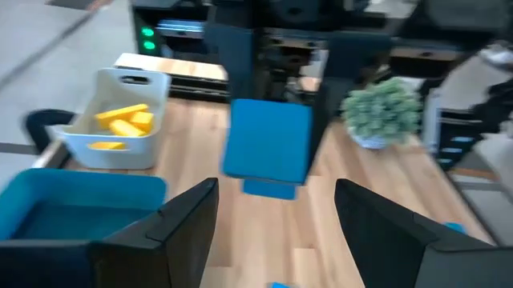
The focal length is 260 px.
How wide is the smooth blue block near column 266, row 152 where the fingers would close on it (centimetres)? 4.2 centimetres
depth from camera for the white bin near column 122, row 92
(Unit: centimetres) 52.5 centimetres
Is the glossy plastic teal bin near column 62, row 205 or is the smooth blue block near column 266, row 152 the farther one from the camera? the glossy plastic teal bin
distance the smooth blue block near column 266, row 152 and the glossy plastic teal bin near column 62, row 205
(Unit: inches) 14.7 inches
